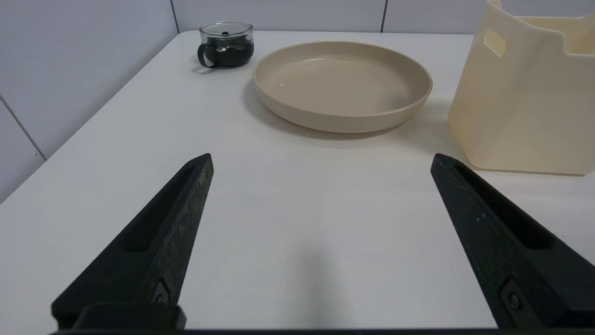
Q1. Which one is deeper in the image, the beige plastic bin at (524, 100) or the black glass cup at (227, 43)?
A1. black glass cup

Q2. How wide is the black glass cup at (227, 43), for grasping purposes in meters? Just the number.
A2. 0.075

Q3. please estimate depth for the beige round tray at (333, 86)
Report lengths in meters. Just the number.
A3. 0.385

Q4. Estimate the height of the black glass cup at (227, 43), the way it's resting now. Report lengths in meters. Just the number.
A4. 0.049

